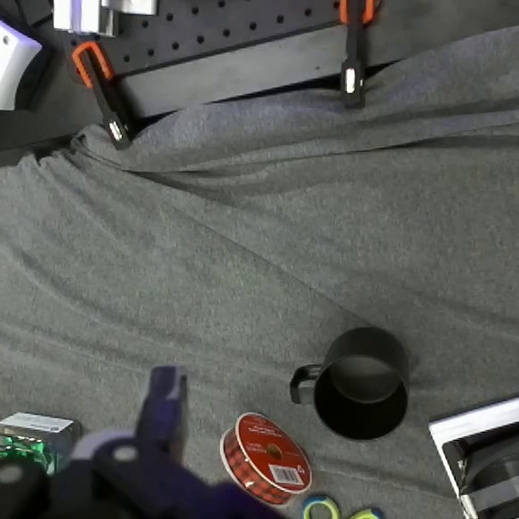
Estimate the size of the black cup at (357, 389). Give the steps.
True size ~ 10.1 cm
Edge pixels: (321, 418), (404, 352)
Size in pixels = sqrt((404 - 321)**2 + (418 - 352)**2) = 106 px
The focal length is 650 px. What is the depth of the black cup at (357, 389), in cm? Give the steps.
Distance from the camera = focal length * true size / size in pixels = 650 * 10.1 / 106 = 61.9 cm
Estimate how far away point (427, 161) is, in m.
0.596
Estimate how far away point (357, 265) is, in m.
0.638
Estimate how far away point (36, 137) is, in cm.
69.6
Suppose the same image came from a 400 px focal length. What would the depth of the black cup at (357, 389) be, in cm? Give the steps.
Distance from the camera = focal length * true size / size in pixels = 400 * 10.1 / 106 = 38.1 cm
